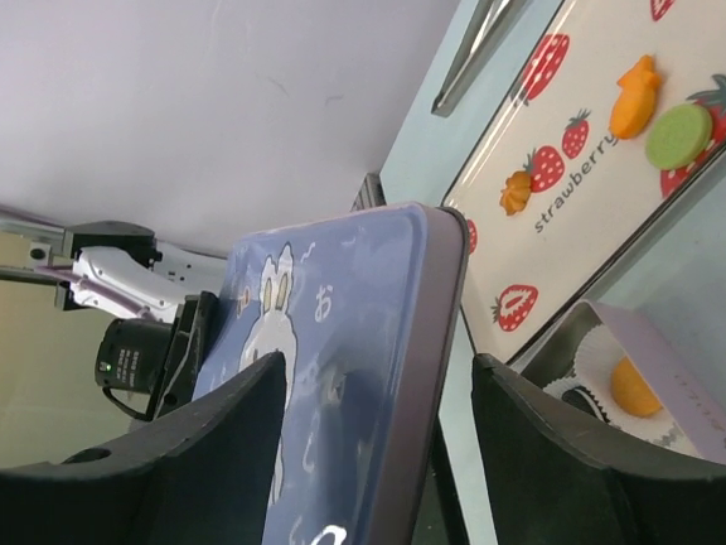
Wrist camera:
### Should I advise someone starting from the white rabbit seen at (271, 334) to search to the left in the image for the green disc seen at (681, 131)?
no

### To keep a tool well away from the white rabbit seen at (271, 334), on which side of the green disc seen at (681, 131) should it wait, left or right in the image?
right

